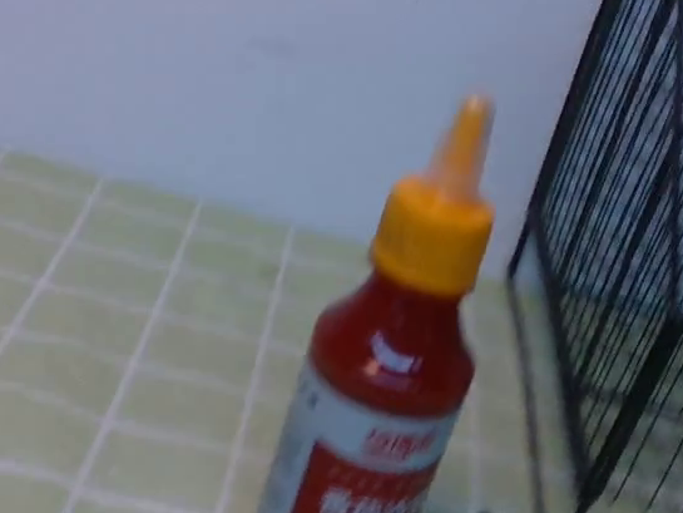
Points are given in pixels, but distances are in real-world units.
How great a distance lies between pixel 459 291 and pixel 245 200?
0.29m

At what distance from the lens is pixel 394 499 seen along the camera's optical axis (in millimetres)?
342

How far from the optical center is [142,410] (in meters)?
0.44

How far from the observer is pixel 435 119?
1.891ft

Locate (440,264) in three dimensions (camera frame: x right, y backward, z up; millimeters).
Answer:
(28, -315, -2)

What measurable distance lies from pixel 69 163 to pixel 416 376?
323 mm

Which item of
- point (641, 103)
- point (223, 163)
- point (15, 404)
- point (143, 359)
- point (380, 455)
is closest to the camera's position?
point (380, 455)

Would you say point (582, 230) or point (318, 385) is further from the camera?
point (582, 230)

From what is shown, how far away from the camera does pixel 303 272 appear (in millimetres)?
565

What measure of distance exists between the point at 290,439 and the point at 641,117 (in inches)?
10.80

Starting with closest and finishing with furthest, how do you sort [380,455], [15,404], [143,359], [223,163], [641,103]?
[380,455] → [15,404] → [143,359] → [641,103] → [223,163]

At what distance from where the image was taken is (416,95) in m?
0.57

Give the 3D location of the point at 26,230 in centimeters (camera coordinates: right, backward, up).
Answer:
(-14.1, -52.8, 1.1)

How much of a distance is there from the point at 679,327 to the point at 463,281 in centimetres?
8.8

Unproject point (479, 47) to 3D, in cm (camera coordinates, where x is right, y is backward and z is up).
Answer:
(6.8, -55.9, 10.3)

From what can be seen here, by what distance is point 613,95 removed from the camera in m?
0.55

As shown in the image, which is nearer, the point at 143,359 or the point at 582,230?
the point at 143,359

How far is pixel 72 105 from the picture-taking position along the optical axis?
0.58 metres

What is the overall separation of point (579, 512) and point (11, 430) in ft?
0.67

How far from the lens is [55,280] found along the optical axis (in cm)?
50.0

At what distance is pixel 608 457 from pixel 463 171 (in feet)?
0.46

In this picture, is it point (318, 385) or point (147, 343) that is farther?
point (147, 343)

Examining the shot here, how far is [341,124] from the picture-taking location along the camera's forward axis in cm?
58.0
